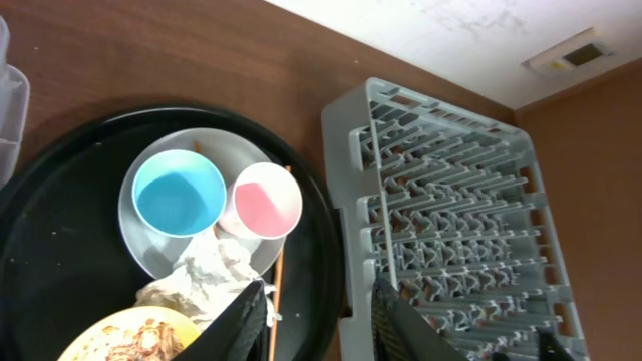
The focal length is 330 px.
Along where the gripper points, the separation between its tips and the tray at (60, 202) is 0.192 m.
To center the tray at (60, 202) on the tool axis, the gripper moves 0.246 m to the left and 0.079 m down.
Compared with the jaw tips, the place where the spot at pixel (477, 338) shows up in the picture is lower.
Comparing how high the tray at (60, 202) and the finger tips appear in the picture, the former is higher.
